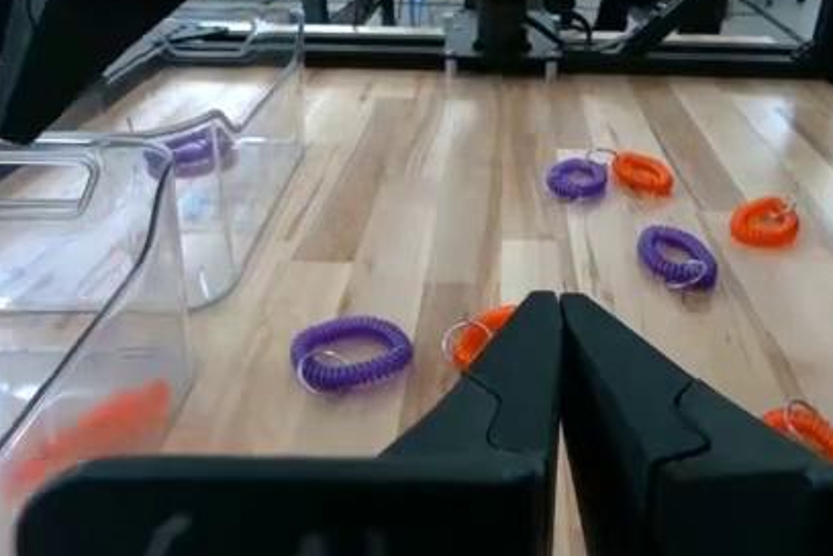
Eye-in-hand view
**Question:** Jaw opening for the purple coil at x=331, y=379?
**Answer:** 52 millimeters.

**Question:** What is the distance between the camera and the purple coil at x=331, y=379?
**Answer:** 294 millimeters.

**Question:** How far away does the purple spring keychain at x=695, y=274 sit from the point where this was shot?
**Answer:** 374 millimeters.

**Question:** Tell me the distance from the viewpoint to the orange coil at x=762, y=223.
**Answer:** 429 millimeters.

